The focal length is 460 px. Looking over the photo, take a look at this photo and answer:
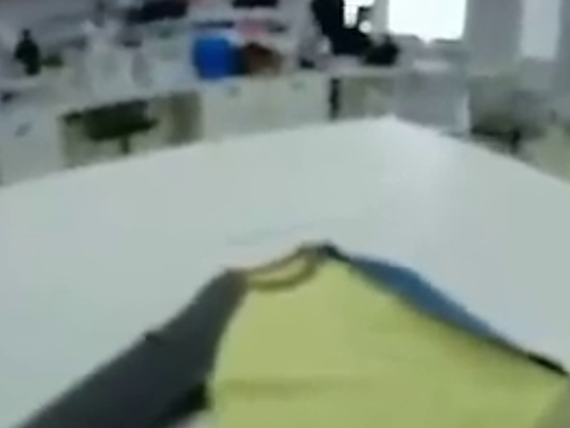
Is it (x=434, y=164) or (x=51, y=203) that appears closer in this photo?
(x=51, y=203)

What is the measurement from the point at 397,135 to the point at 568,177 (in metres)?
2.492

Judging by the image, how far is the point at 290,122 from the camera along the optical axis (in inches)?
107.67

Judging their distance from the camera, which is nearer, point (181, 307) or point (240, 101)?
point (181, 307)

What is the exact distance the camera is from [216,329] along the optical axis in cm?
49.5

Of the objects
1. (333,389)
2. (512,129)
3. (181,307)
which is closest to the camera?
(333,389)

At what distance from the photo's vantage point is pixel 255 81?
2559 mm

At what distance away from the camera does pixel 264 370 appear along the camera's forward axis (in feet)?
1.410

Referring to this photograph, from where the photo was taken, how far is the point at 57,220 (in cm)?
81.5

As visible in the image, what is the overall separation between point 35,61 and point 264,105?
14.662 ft

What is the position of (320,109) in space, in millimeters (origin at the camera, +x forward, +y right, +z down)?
(2782, 206, -639)

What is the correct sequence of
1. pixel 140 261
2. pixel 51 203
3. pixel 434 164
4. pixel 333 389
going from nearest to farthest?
1. pixel 333 389
2. pixel 140 261
3. pixel 51 203
4. pixel 434 164

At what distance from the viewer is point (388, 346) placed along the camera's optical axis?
0.449 m

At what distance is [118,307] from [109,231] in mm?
239

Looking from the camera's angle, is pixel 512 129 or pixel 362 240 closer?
pixel 362 240

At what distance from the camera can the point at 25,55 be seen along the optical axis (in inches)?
211.39

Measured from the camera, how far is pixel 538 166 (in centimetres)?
324.2

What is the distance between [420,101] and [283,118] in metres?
0.816

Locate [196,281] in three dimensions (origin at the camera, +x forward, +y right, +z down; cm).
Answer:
(59.9, -11.7, 8.6)

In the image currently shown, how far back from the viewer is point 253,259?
2.108 feet

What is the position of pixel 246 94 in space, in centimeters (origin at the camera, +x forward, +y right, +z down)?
(256.5, -22.8, -67.5)

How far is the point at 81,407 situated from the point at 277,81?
241.8 centimetres

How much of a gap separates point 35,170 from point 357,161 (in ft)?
6.219
